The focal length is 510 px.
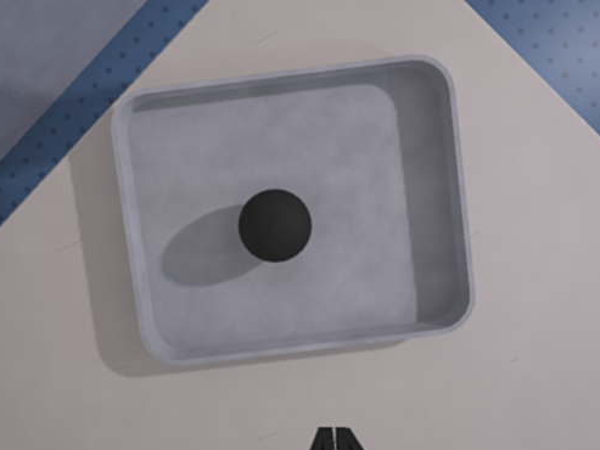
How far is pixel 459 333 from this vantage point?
507 mm

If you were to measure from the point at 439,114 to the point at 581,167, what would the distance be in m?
0.147

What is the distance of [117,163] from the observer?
0.453 m

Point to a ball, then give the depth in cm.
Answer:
(274, 225), 42.4 cm

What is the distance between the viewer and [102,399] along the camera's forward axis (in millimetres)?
506

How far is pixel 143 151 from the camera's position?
1.582 feet

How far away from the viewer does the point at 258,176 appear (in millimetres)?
486

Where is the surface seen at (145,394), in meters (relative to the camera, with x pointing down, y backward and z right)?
(0.170, -0.506, -0.155)

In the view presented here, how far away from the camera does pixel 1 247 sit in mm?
490

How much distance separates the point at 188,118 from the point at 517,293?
14.32 inches

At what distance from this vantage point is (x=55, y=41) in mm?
908

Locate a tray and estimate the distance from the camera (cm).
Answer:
(353, 187), 48.9 cm

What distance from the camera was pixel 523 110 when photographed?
19.25 inches

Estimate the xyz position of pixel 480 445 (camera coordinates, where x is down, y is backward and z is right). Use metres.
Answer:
(0.221, -0.517, 0.180)

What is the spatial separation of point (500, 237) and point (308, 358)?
223 mm

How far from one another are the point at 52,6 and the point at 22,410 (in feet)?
2.134
